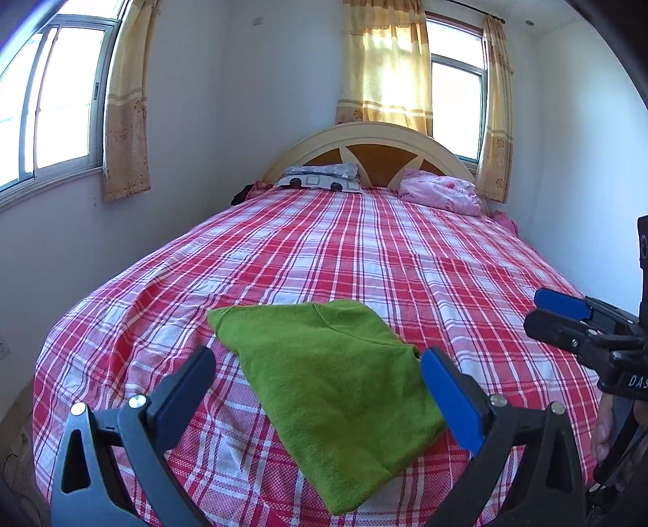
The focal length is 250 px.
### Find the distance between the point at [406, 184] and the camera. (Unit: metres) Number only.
1.54

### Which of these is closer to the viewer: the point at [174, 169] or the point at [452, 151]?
point at [174, 169]

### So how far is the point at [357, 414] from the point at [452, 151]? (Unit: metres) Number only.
2.21

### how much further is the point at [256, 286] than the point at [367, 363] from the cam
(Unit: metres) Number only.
0.24

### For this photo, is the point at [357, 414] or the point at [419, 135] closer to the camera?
point at [357, 414]

